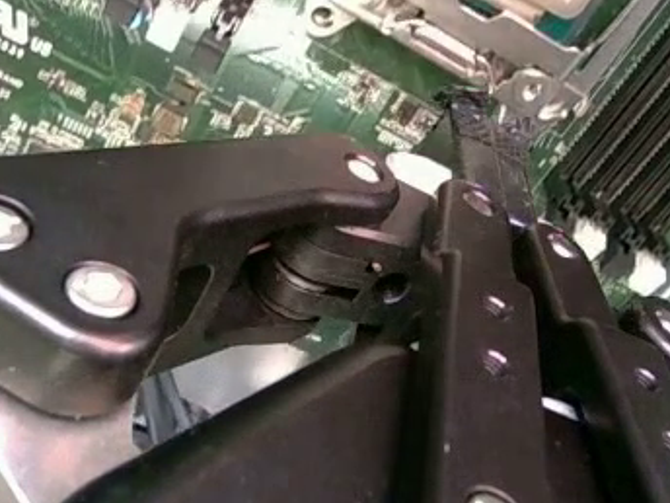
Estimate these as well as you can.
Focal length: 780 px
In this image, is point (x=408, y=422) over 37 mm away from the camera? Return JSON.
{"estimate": true}
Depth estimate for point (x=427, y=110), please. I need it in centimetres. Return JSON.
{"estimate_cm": 19.4}
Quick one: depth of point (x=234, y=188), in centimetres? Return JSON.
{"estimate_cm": 9.6}
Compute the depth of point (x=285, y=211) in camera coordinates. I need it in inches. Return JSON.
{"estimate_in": 3.9}
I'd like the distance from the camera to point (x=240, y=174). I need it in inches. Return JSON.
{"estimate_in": 3.9}
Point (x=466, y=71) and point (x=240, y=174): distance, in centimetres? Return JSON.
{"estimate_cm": 10.0}
